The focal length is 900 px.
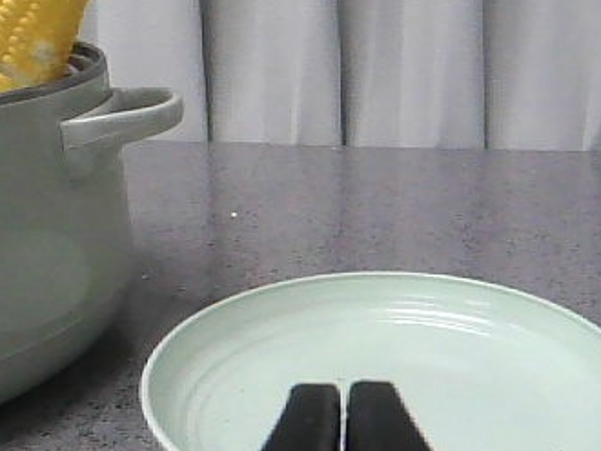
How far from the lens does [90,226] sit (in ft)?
1.262

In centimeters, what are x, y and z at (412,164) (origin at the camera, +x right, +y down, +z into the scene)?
(9.5, -5.2, 75.5)

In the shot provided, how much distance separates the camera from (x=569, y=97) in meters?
0.787

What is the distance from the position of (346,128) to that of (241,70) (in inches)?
4.32

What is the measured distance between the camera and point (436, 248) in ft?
1.865

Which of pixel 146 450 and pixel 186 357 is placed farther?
pixel 186 357

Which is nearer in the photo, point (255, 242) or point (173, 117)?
point (173, 117)

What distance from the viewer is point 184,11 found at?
0.788 m

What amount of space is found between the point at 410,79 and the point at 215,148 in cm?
18.6

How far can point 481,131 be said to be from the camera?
80.3 centimetres

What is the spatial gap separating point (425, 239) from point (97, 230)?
256mm

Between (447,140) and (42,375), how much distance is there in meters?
0.509

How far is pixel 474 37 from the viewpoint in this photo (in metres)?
0.766

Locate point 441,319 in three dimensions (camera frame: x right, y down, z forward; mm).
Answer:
(68, 45, 430)

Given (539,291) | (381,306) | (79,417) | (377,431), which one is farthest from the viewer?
(539,291)

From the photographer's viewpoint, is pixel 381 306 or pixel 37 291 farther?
pixel 381 306

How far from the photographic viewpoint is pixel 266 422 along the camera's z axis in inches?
14.23

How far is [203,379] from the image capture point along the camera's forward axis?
0.383 m

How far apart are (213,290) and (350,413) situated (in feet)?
1.345

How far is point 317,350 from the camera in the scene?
1.358ft

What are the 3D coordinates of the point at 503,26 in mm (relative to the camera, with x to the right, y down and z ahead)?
(177, -174, 775)

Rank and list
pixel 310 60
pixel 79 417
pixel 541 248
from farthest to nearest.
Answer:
1. pixel 310 60
2. pixel 541 248
3. pixel 79 417

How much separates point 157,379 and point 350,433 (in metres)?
0.271
